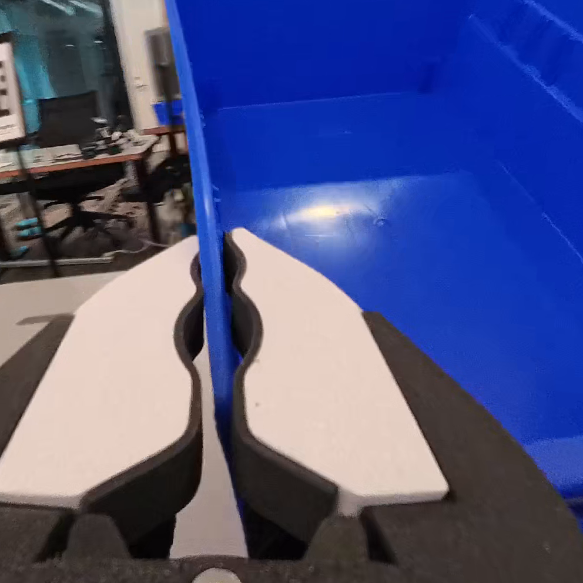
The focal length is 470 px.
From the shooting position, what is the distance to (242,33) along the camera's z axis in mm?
288

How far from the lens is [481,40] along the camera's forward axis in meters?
0.31

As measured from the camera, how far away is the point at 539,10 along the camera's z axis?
268 millimetres

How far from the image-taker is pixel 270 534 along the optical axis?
0.16 m

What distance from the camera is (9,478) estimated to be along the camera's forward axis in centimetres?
6.1

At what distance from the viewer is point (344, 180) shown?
285 mm

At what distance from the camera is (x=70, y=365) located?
78 mm

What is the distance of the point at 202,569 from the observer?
0.171ft

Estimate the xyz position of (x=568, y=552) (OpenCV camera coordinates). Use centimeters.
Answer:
(3.2, 3.1, 6.4)

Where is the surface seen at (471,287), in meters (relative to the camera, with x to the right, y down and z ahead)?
(0.082, -0.003, 0.243)

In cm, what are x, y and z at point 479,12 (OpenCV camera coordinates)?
(11.3, -17.6, 31.1)

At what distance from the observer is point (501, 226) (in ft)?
0.89
